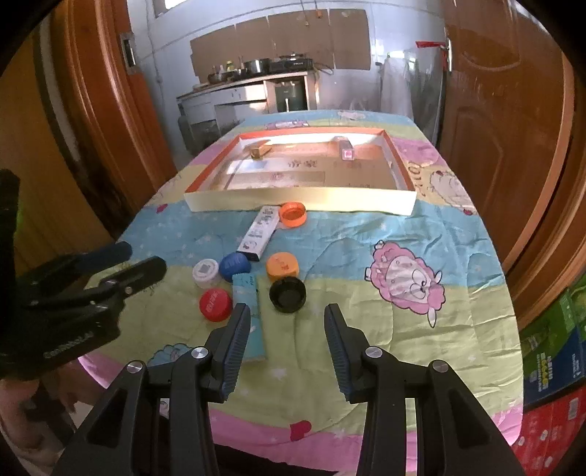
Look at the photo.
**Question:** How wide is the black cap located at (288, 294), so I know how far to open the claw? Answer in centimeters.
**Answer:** about 3.0 cm

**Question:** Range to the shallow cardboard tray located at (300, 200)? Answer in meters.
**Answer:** about 0.259 m

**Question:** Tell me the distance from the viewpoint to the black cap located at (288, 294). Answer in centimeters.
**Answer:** about 18.8 cm

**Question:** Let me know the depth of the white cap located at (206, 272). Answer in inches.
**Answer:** about 8.3 in

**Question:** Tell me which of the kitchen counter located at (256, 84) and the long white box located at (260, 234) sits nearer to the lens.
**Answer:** the long white box

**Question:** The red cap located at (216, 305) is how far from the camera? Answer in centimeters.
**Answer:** about 18.4 cm

